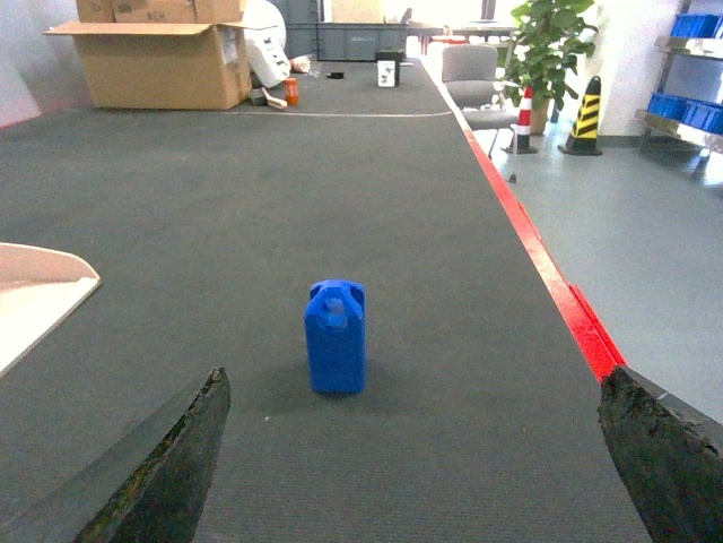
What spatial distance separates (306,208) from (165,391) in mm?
443

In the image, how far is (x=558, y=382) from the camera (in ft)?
1.306

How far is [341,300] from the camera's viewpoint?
351 mm

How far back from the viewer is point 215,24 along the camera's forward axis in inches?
52.00

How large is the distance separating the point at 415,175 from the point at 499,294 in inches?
18.09

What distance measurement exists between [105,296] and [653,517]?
1.863ft

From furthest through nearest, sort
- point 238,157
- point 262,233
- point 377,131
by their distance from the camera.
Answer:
point 377,131 → point 238,157 → point 262,233

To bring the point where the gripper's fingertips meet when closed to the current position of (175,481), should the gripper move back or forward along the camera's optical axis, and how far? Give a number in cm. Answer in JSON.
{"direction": "back", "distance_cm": 2.4}

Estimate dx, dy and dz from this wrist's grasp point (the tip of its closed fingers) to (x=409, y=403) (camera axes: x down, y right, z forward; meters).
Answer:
(0.079, 0.023, 0.275)

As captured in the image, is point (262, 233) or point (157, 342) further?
point (262, 233)

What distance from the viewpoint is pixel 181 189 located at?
84.2cm

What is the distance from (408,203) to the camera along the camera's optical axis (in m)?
0.792

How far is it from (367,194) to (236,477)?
0.601m

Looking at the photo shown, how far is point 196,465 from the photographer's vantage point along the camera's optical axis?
8.4 cm

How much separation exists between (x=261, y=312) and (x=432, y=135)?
85.3 centimetres

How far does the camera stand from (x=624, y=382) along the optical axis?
3.79 inches

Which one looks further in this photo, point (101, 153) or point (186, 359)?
point (101, 153)

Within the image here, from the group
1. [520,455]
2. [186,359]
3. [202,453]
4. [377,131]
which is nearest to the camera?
[202,453]

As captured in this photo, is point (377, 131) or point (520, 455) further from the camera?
point (377, 131)

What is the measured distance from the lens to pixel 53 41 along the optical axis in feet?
4.792

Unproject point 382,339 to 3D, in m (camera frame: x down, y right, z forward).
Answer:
(0.058, 0.012, 0.449)

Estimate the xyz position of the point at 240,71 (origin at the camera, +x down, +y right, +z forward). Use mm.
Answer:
(-716, -446, 1539)

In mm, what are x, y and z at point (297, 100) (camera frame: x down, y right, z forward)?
(-622, -251, 1552)

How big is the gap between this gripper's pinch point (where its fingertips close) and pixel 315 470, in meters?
0.253

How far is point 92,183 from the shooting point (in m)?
0.859

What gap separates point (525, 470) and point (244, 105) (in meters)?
1.491

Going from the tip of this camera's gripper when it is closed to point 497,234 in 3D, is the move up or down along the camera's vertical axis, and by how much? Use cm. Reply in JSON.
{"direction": "up", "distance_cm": 9.2}
